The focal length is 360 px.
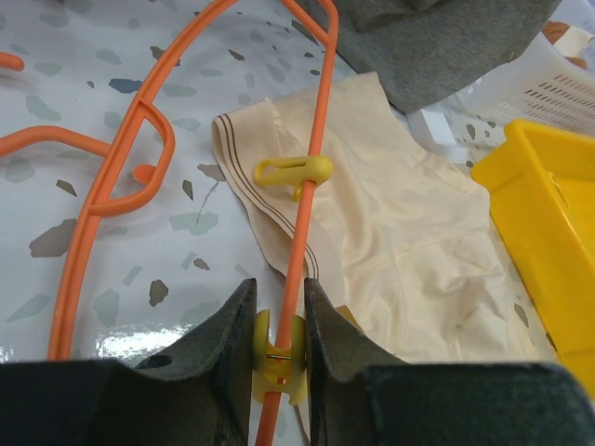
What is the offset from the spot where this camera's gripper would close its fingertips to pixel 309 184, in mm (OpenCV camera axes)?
(11, -45, 34)

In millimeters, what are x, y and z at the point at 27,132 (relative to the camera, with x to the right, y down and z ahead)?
(-124, -42, 161)

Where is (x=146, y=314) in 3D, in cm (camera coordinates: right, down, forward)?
(-7.1, 4.0, 16.2)

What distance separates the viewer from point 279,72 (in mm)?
284

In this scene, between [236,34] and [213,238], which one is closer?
[213,238]

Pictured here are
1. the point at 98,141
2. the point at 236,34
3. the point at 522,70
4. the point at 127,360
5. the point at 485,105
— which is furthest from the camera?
the point at 485,105

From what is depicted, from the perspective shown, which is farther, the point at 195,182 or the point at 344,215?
the point at 344,215

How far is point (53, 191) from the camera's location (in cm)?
16.6

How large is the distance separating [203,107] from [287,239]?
0.335 ft

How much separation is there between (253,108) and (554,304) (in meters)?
0.285

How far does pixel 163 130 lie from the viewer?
18.3 cm

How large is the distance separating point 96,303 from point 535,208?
322mm

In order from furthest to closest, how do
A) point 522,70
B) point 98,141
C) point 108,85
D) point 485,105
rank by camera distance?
point 485,105 → point 522,70 → point 108,85 → point 98,141

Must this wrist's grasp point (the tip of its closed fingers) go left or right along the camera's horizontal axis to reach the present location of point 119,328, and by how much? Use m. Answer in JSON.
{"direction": "left", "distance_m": 0.071}

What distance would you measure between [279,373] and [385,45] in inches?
12.26

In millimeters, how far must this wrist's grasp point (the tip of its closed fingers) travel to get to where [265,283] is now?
51

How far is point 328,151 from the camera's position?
0.261 m

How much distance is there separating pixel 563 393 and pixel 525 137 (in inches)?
13.20

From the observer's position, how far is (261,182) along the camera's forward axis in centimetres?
20.8

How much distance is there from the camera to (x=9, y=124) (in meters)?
0.169

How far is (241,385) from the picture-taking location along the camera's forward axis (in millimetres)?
98

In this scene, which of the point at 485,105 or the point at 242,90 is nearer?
the point at 242,90

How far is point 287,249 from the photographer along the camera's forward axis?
20.7cm

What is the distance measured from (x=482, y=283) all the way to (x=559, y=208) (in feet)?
0.333

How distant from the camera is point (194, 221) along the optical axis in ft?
0.635

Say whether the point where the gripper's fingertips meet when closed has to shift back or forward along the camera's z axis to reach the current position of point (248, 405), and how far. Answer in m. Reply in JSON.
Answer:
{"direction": "back", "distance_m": 0.035}

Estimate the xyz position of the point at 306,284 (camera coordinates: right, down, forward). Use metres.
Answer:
(0.001, 0.022, 0.136)
